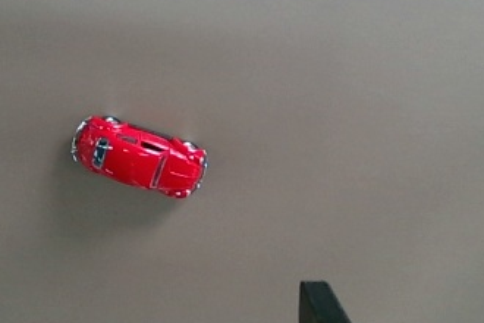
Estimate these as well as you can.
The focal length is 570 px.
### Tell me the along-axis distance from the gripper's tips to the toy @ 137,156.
Along the tool axis, the toy @ 137,156 sits beyond the tool tip by 11.3 inches.

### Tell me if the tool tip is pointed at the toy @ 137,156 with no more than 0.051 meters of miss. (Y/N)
Y.

